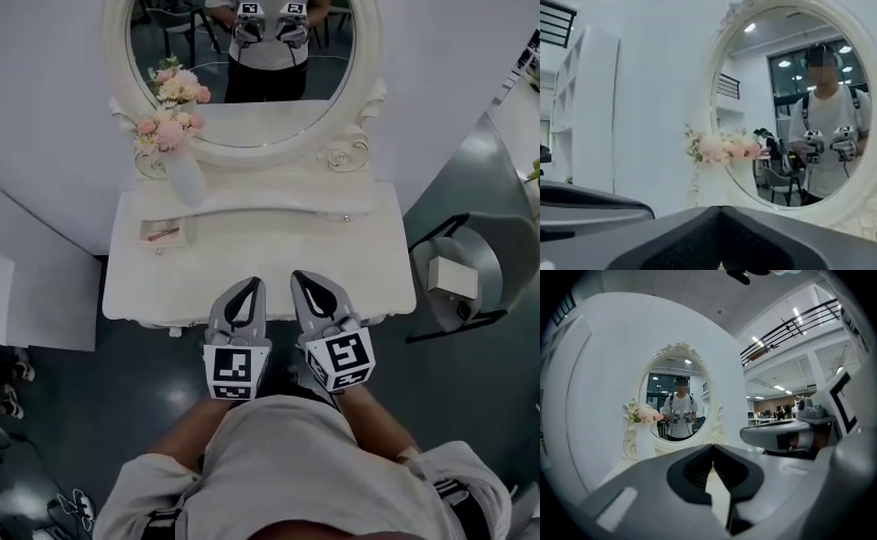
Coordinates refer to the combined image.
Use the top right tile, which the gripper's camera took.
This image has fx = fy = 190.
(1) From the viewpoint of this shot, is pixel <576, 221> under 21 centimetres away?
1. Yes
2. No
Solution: 1.
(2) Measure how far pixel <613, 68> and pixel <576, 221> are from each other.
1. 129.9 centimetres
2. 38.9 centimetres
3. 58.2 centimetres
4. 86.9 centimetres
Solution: 1.
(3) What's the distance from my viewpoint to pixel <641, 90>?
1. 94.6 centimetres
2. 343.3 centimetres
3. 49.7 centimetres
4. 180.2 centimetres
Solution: 1.
